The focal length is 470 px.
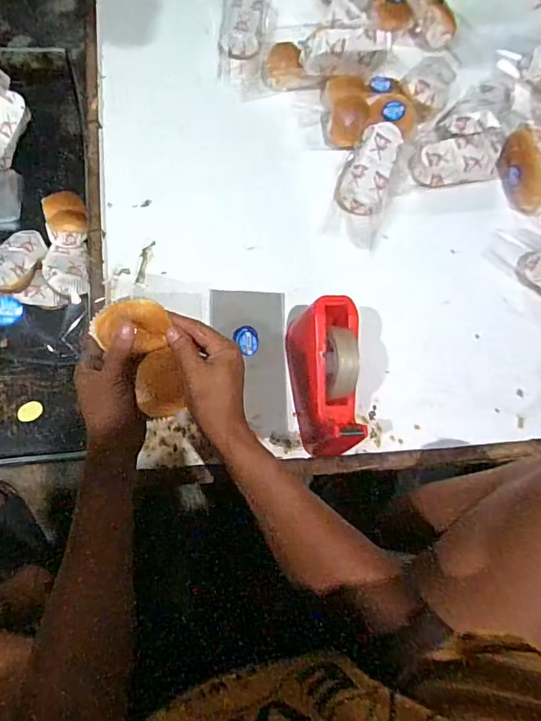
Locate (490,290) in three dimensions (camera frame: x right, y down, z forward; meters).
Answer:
(0.344, -0.111, 0.835)

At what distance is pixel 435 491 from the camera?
24.30 inches

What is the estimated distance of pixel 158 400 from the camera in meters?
0.45

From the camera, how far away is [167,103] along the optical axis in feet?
2.70

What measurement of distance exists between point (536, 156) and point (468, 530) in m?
0.66

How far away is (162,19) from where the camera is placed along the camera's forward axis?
89.8 cm

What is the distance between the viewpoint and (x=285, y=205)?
0.80 meters

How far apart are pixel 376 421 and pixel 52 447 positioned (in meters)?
0.51

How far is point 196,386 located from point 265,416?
0.24m

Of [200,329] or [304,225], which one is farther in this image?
[304,225]

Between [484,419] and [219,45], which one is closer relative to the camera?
[484,419]

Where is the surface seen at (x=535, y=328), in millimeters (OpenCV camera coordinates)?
(410, -50, 833)

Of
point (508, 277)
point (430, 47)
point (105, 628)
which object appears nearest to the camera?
point (105, 628)

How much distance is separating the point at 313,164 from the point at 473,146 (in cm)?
27.4

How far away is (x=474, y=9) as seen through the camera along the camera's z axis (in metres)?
1.21

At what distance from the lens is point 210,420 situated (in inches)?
17.77

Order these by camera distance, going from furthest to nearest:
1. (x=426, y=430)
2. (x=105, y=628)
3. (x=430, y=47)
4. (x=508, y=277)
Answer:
(x=430, y=47)
(x=508, y=277)
(x=426, y=430)
(x=105, y=628)

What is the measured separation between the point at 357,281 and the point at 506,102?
45.0 cm

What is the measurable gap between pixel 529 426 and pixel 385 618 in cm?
46.9

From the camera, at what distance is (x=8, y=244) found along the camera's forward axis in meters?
0.71

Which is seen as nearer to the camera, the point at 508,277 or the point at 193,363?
the point at 193,363

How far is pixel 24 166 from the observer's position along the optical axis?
2.801 feet

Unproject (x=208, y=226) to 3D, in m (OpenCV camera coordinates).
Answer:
(-0.105, -0.215, 0.754)
